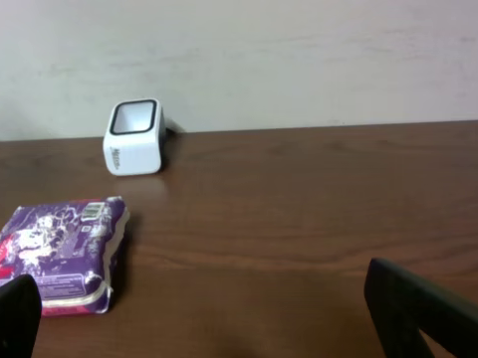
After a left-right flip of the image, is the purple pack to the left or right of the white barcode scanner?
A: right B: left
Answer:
A
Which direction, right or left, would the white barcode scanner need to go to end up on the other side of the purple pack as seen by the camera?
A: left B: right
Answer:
A
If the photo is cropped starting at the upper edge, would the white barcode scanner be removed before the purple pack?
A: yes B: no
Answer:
A
